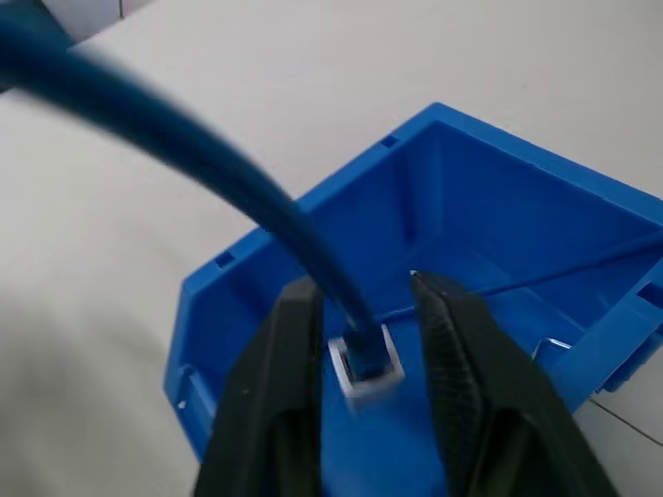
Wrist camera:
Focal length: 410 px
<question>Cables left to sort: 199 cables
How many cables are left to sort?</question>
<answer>199 cables</answer>
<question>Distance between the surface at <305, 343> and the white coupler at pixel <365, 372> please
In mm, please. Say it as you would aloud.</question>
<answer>forty millimetres</answer>
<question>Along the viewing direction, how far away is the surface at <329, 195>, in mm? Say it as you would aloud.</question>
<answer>one hundred seventy-three millimetres</answer>
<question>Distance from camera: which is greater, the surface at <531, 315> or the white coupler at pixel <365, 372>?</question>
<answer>the surface at <531, 315></answer>
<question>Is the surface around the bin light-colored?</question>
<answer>Yes, the surface around the bin is light-colored.</answer>
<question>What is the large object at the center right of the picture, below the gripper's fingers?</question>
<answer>a blue plastic bin</answer>
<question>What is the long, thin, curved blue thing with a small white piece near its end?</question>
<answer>a blue cable</answer>
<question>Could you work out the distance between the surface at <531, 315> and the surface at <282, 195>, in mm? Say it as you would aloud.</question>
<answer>one hundred sixty-eight millimetres</answer>
